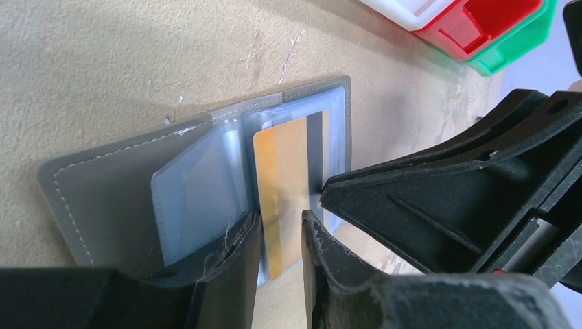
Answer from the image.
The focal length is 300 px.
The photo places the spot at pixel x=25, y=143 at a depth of 83 mm.
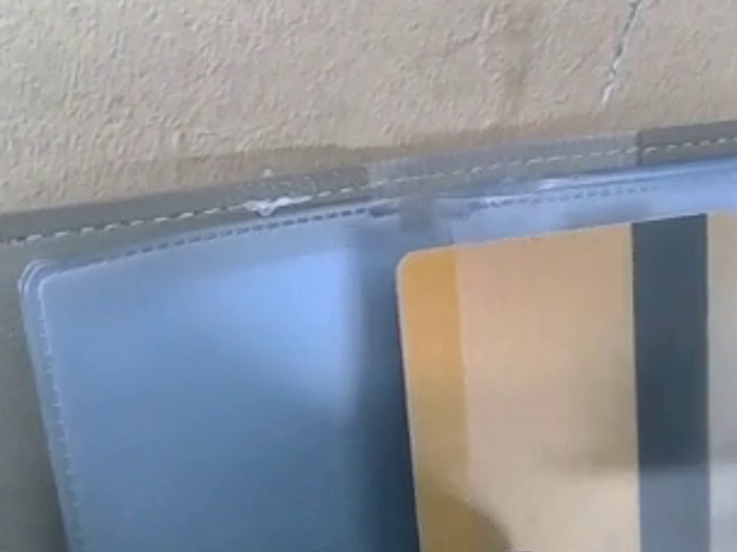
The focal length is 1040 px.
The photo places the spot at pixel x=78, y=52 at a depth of 134 mm.
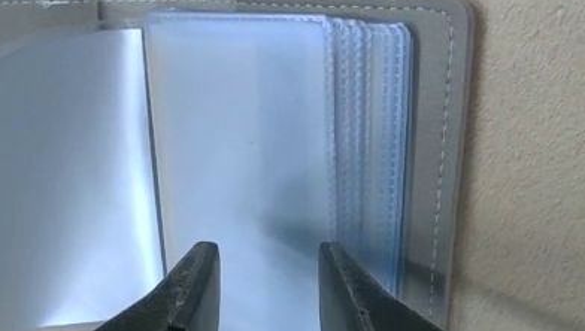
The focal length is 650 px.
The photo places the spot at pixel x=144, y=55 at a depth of 169 mm.
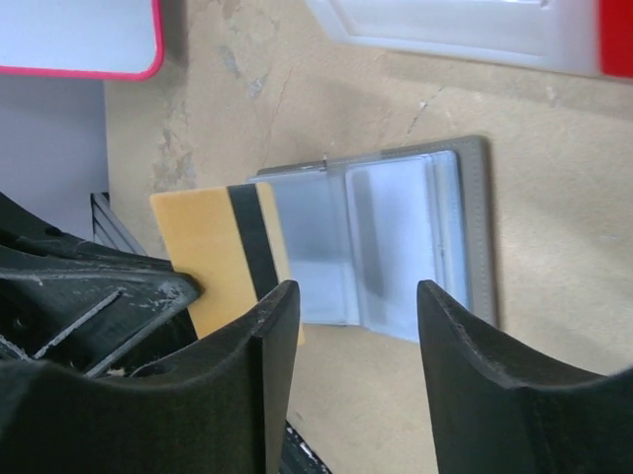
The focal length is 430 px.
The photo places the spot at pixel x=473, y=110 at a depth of 183 mm.
